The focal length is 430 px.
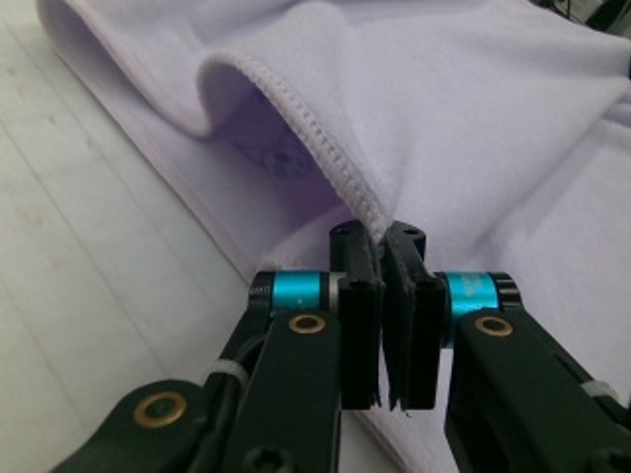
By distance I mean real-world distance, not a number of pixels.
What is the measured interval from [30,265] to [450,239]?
0.13m

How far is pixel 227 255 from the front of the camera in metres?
0.13

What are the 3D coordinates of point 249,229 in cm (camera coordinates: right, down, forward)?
(-2.0, -0.2, 12.9)

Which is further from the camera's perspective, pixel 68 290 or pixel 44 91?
pixel 44 91

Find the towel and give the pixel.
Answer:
(507, 129)

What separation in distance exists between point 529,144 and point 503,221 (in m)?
0.06

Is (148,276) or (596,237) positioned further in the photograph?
(596,237)

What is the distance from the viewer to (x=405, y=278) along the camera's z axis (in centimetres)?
8.0

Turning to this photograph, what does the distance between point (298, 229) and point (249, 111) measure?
0.177 ft

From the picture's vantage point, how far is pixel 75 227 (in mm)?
121

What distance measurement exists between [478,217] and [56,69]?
6.57 inches

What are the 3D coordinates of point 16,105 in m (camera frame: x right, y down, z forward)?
(-0.095, -0.042, 0.138)

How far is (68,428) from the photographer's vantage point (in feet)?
0.31

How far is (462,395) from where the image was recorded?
71 mm

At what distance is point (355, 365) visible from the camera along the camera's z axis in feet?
0.26

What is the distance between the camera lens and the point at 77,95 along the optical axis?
5.89 inches

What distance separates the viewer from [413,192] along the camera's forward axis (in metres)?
0.17

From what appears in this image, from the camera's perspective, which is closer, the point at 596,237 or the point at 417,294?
the point at 417,294
